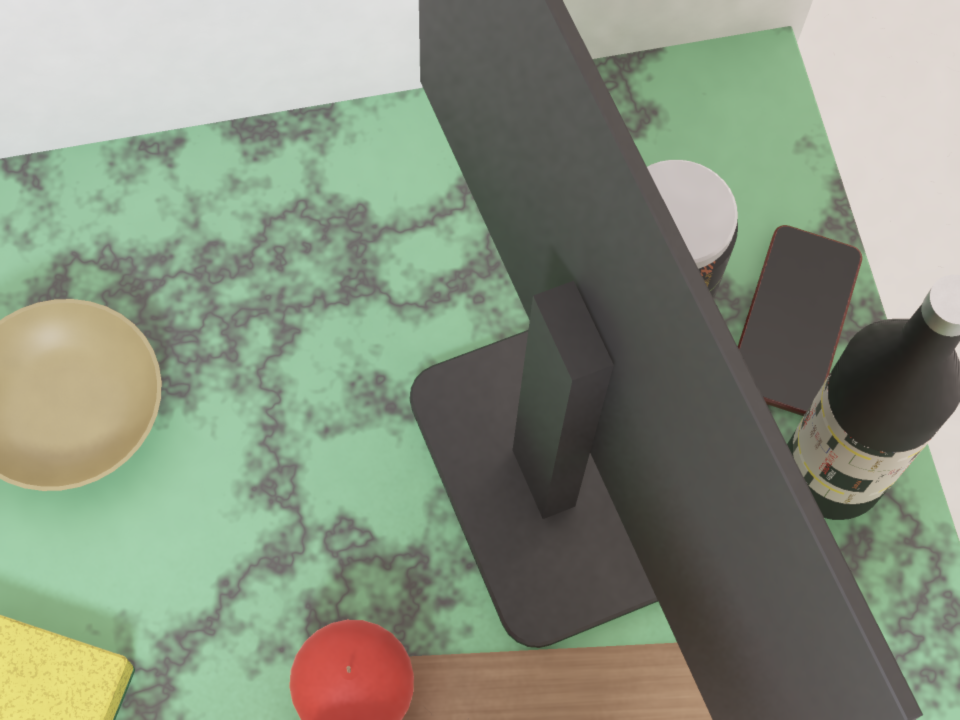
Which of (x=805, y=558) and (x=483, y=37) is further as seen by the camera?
(x=483, y=37)

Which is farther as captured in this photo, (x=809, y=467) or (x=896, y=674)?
(x=809, y=467)

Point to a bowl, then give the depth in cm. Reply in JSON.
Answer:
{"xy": [72, 393], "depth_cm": 118.5}

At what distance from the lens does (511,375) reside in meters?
1.192

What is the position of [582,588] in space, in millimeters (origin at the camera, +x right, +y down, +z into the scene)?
(71, 158, 1135)

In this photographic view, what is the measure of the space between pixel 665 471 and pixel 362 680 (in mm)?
273

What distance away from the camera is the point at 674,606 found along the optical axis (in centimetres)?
98.1

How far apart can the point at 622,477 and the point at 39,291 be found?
0.487m

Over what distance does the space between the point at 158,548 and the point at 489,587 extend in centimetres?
23.3

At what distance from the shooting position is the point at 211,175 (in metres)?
1.258

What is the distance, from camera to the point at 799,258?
4.052ft

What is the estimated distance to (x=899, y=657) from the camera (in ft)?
3.716

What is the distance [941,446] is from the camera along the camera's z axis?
7.043 ft

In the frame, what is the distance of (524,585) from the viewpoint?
1.135 metres

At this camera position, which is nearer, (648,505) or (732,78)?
(648,505)

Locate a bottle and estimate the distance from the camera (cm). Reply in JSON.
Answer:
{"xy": [881, 405], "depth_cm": 98.6}

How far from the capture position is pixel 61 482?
1140 millimetres

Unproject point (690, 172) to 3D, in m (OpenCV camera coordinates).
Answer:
(0.146, -0.130, 1.136)

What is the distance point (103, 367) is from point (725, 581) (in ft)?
1.767
